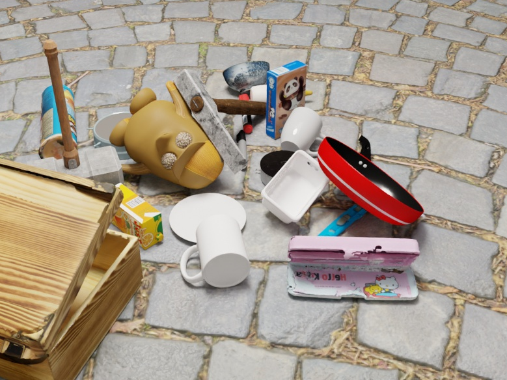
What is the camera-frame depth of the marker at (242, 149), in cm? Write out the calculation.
Edges: (241, 130), (246, 167)
Physical size parallel to the image plane ≈ 7.7 cm
Apparent size = √((246 − 241)² + (167 − 130)²) = 37 px
Focal length ≈ 600 px
Distance = focal length × physical size ÷ apparent size = 600 × 7.7 ÷ 37 = 124.9 cm
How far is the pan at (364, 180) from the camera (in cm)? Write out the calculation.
Edges: (318, 146), (414, 222)
Physical size parallel to the image plane ≈ 22.5 cm
Apparent size = √((414 − 318)² + (222 − 146)²) = 122 px
Distance = focal length × physical size ÷ apparent size = 600 × 22.5 ÷ 122 = 110.7 cm
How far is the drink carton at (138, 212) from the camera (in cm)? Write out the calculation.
Edges: (116, 185), (161, 241)
Physical size parallel to the image plane ≈ 12.4 cm
Apparent size = √((161 − 116)² + (241 − 185)²) = 72 px
Distance = focal length × physical size ÷ apparent size = 600 × 12.4 ÷ 72 = 103.3 cm
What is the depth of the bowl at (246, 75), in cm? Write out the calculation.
Edges: (226, 83), (269, 66)
Physical size parallel to the image plane ≈ 11.0 cm
Apparent size = √((269 − 226)² + (83 − 66)²) = 46 px
Distance = focal length × physical size ÷ apparent size = 600 × 11.0 ÷ 46 = 143.5 cm
